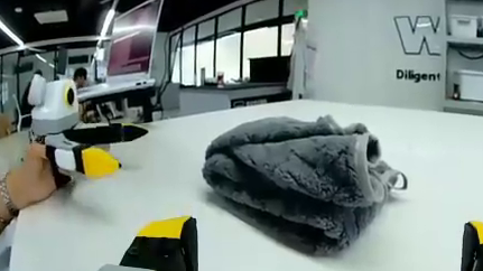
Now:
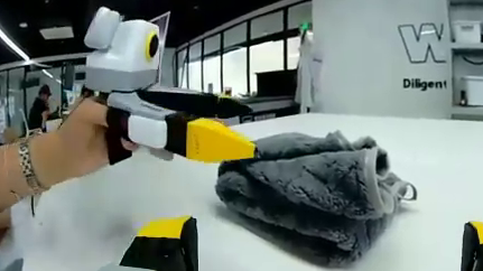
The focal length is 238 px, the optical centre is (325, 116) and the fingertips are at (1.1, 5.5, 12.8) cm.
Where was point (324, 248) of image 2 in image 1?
[311, 235]
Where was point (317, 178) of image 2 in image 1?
[305, 162]
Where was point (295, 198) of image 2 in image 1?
[282, 183]
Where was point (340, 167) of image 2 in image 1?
[329, 151]
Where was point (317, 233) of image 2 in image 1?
[304, 220]
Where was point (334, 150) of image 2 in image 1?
[324, 134]
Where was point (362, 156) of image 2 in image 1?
[353, 141]
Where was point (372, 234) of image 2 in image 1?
[361, 222]
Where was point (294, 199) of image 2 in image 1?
[281, 184]
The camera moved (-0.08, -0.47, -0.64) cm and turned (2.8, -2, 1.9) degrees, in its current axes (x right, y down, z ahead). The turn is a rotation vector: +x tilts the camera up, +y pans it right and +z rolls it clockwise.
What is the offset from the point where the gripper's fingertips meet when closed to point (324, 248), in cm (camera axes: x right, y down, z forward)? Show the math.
In image 1: (311, 235)
Lens distortion: too large to triangulate
Depth by eye ~ 17.5 cm
Right of the camera ~ -0.1 cm
Down from the camera ~ 10.8 cm
Offset = (right, down, depth) - fingertips = (-0.1, 10.8, 17.5) - (1.1, 5.5, 12.8) = (-1.2, 5.3, 4.7) cm
If I closed now, would that point be between the fingertips? no
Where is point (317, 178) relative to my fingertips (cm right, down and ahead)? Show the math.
In image 1: (305, 162)
Lens distortion: small
Corrected for the turn = (305, 162) rotated by (-2.8, 2, -1.9) degrees = (315, 175)
Shift in y = 175 - 178 = -3 px, too small to triangulate
Depth by eye ~ 17.9 cm
Right of the camera = (x - centre x) * depth / focal length = (317 - 325) * 17.9 / 238 = -0.6 cm
Down from the camera = (y - centre y) * depth / focal length = (178 - 116) * 17.9 / 238 = 4.7 cm
Offset = (right, down, depth) - fingertips = (-0.6, 4.7, 17.9) - (1.1, 5.5, 12.8) = (-1.7, -0.8, 5.1) cm
If I closed now, would that point be between the fingertips? no
